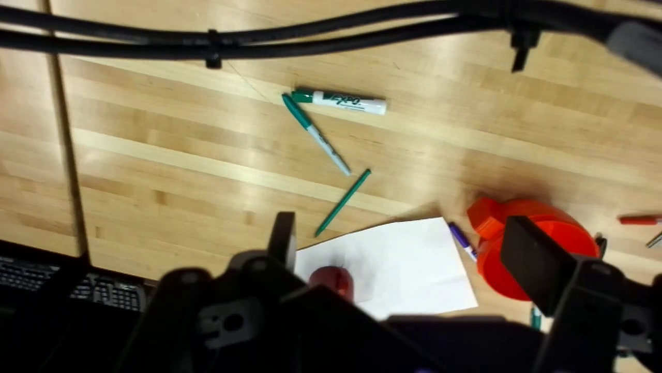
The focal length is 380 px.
Say how far the spot at pixel (x=415, y=146) is from the spot at pixel (x=266, y=231). In inches, please. Roughly is fine. Answer in a sentence.
The segment joining the spot at pixel (x=415, y=146) and the spot at pixel (x=266, y=231) has a length of 11 inches.
Distance, the spot at pixel (x=512, y=243) to the spot at pixel (x=51, y=207)? In inches, please. Roughly is fine. Answer in a sentence.
The distance of the spot at pixel (x=512, y=243) from the spot at pixel (x=51, y=207) is about 28 inches.
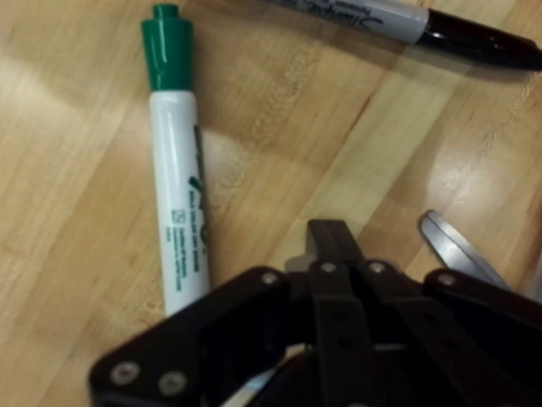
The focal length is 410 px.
Say how far the spot at pixel (x=476, y=73) is from the spot at pixel (x=101, y=58). In inches, please. Roughly is fine. Answer in a sentence.
The segment joining the spot at pixel (x=476, y=73) and the spot at pixel (x=101, y=58) has a length of 6 inches.
Distance, the spot at pixel (x=68, y=308) to the spot at pixel (x=450, y=294)? In inches, please. Roughly is fine. Answer in a sentence.
The distance of the spot at pixel (x=68, y=308) from the spot at pixel (x=450, y=294) is about 6 inches.
